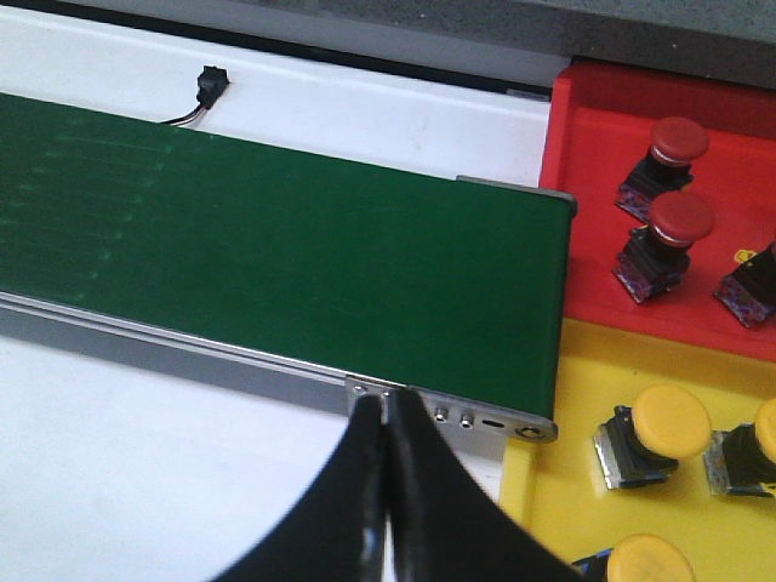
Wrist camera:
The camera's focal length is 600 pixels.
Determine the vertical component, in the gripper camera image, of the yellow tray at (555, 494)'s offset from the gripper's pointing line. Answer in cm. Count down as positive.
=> 17.0
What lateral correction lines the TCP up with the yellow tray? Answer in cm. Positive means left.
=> -9.6
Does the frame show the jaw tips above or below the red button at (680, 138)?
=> Below
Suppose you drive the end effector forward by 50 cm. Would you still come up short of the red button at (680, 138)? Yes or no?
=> No
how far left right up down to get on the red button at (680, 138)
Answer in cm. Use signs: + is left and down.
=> -19.2, -1.7
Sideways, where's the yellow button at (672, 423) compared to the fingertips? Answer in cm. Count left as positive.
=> -13.7
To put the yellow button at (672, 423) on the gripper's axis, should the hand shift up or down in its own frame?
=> down
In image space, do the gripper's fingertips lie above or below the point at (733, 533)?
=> Above
